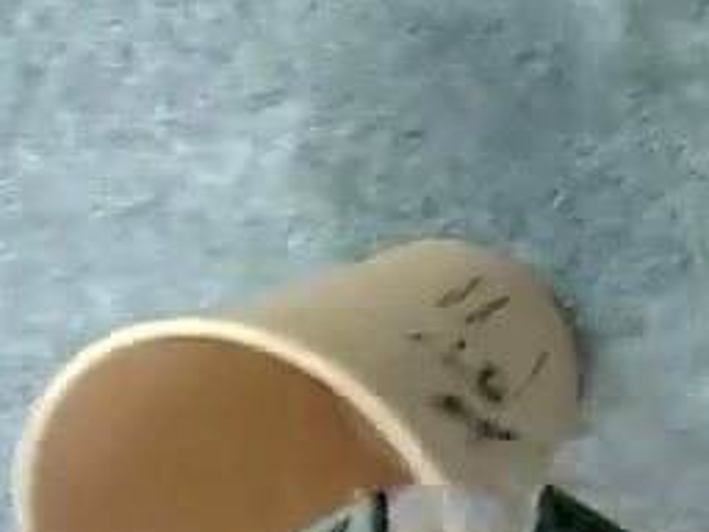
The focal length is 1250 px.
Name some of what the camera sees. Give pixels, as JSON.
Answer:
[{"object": "fallen cup", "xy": [264, 439]}]

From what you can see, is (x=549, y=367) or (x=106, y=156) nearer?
(x=549, y=367)

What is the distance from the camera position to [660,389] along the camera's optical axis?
22.3 centimetres

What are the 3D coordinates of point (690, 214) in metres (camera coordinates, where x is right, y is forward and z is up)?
(0.058, 0.213, 0.009)

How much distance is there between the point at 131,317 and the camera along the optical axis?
0.857 feet

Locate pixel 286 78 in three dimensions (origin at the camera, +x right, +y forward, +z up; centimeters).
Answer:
(-1.2, 23.5, 3.4)

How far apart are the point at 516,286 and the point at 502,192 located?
21mm

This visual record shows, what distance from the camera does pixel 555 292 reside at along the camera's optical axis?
225 millimetres

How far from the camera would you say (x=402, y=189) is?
0.232 m

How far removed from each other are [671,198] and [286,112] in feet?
0.239

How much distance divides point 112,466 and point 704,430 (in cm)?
10.5

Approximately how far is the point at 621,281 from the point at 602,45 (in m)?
0.041

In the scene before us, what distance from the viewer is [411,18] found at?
0.223 m

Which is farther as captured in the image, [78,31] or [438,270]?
[78,31]

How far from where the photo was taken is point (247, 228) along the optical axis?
0.246 m

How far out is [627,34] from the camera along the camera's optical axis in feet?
0.689

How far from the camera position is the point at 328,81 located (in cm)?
23.2
